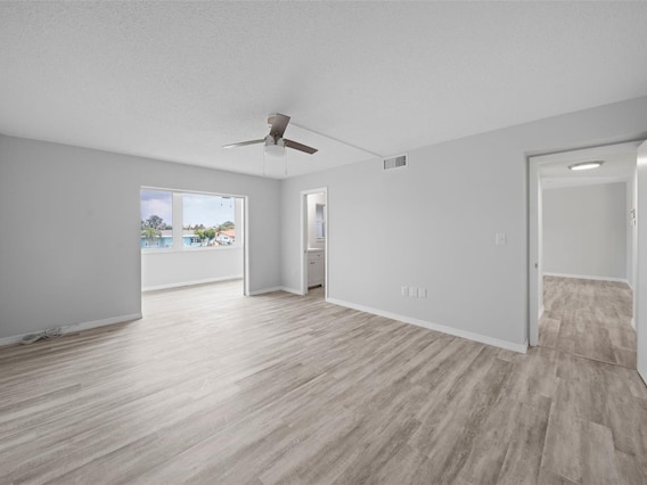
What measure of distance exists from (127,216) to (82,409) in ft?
9.79

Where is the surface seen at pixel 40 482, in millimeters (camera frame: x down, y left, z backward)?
(1293, 1525, -1507)

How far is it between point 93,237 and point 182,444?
3.58 meters

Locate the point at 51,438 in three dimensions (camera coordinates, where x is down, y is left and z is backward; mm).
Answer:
(1287, 1778, -1830)

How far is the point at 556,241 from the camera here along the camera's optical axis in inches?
300

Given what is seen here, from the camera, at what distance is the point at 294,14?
59.7 inches

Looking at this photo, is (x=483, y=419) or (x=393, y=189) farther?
(x=393, y=189)

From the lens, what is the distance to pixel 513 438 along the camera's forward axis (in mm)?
1778

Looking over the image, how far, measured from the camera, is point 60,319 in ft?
12.4

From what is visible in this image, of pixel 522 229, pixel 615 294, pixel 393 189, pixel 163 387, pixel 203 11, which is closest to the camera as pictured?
pixel 203 11

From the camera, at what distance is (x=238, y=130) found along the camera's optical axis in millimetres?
3247

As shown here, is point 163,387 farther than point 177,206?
No

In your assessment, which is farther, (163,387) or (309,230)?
(309,230)

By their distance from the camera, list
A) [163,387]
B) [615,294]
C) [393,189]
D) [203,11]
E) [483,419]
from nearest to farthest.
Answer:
1. [203,11]
2. [483,419]
3. [163,387]
4. [393,189]
5. [615,294]

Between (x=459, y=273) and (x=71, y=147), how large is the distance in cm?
551

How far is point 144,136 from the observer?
136 inches

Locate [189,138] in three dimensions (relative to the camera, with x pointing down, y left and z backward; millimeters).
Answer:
(-1332, 1705, -3540)

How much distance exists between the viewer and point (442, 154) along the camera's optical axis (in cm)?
367

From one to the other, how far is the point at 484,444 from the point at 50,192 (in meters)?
5.39

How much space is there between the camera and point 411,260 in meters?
4.05

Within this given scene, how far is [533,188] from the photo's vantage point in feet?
10.4

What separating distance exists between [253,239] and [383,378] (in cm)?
418

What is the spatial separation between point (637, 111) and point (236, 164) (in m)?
5.03
